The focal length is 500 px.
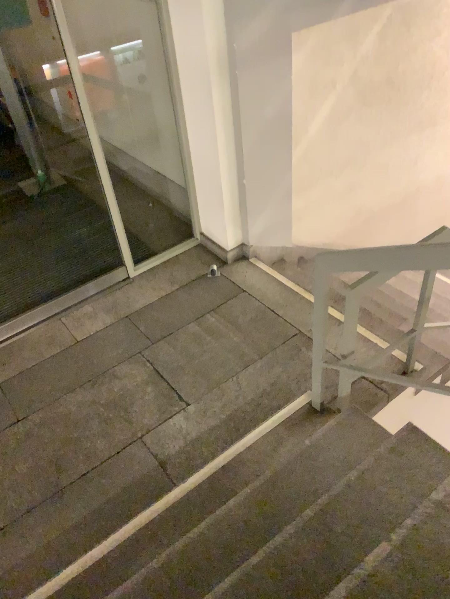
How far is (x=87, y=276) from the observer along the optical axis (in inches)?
151

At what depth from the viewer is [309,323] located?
312 centimetres

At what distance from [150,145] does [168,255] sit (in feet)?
3.36

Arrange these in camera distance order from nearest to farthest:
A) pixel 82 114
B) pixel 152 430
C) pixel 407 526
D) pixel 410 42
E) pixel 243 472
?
pixel 407 526 → pixel 243 472 → pixel 152 430 → pixel 82 114 → pixel 410 42

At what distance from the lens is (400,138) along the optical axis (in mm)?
4426

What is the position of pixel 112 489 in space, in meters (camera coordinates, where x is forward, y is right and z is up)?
(2.44, -0.55, -0.96)

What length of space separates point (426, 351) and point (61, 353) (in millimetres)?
2195

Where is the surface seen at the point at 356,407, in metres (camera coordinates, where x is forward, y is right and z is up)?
(2.44, 0.65, -0.56)

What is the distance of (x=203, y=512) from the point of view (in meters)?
2.14

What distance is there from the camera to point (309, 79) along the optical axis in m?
3.43

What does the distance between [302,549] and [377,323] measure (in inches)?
74.1

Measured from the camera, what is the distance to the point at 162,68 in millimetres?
3484

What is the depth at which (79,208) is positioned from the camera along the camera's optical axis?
4.68 m

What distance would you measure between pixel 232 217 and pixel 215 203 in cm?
17

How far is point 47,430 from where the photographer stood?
9.02ft

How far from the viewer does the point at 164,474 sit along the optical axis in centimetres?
246

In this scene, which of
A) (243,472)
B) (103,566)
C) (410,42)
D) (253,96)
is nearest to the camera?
(103,566)

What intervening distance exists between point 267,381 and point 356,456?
878 mm

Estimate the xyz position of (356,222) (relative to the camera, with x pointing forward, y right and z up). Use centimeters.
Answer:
(456, 121, 65)

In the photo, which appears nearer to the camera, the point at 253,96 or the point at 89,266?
the point at 253,96

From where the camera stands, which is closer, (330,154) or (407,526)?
(407,526)

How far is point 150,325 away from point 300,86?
1.92 metres

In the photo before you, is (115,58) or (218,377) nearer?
(218,377)
